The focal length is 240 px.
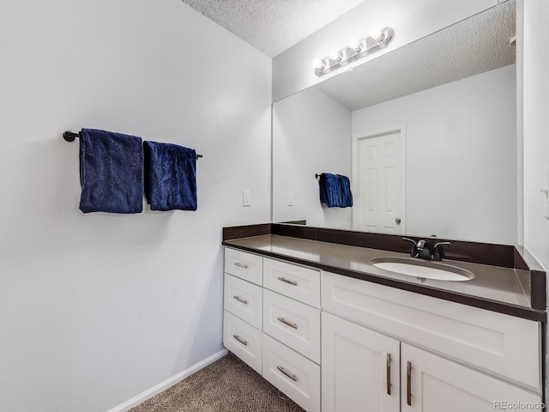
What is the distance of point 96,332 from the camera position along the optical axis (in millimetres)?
1229

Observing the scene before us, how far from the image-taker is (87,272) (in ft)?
3.94

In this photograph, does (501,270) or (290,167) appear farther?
(290,167)

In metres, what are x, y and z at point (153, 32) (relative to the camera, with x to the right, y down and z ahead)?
(-0.70, -1.01, 1.42)

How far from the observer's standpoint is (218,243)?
1742 millimetres

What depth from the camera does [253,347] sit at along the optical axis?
59.5 inches

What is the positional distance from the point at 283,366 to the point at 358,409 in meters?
0.43

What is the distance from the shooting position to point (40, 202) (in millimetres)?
1071

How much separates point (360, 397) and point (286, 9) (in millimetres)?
2181

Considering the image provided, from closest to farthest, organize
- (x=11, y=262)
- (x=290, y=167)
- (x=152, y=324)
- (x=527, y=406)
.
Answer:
(x=527, y=406), (x=11, y=262), (x=152, y=324), (x=290, y=167)

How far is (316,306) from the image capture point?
1170mm

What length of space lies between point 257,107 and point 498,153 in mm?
1571

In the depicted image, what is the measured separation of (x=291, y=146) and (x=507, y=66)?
132 centimetres

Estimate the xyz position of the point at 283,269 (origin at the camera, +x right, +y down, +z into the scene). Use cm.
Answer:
(5, 35, 133)

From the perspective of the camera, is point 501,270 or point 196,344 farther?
point 196,344

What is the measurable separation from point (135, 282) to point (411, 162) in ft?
5.58

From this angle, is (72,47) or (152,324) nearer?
(72,47)

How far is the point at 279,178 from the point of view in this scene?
6.87ft

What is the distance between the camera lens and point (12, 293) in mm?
1016

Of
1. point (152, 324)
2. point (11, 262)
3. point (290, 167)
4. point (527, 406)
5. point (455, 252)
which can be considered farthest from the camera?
point (290, 167)

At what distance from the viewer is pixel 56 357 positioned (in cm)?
112

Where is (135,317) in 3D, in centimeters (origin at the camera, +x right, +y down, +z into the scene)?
(-77, 62, 136)

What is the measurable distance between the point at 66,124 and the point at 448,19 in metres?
1.94
